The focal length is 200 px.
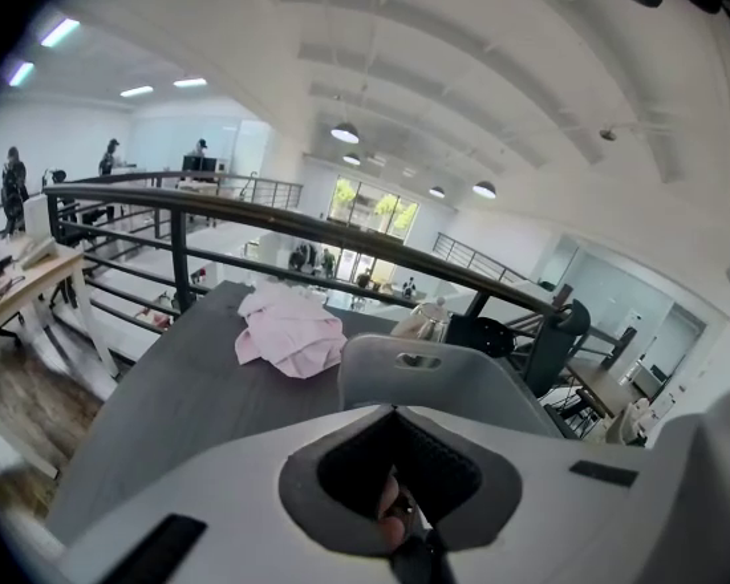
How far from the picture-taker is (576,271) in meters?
3.395

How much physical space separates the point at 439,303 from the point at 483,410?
0.318 metres

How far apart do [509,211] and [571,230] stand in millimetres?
1845

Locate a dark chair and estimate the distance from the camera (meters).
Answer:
(548, 343), 0.705 meters

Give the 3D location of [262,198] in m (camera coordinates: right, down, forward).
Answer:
(-2.523, -2.276, 4.489)

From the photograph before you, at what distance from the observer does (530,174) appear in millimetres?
3594

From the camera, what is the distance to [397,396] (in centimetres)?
29.4

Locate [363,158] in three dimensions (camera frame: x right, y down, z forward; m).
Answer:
(-0.154, -4.312, 5.897)

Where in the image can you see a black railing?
[163,224]

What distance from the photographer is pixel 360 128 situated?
16.102ft

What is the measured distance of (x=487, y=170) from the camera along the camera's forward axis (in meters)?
4.541

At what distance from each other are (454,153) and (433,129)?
1.001 metres

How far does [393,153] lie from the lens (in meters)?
5.642

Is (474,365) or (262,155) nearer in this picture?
(474,365)

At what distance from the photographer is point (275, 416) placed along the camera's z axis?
32.1cm

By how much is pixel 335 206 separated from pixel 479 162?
4.550 metres

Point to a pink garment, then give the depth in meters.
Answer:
(290, 337), 0.410 meters

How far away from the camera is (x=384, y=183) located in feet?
20.222

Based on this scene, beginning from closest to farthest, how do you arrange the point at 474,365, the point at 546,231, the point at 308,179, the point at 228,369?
the point at 474,365, the point at 228,369, the point at 546,231, the point at 308,179

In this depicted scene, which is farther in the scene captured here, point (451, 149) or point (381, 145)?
point (381, 145)
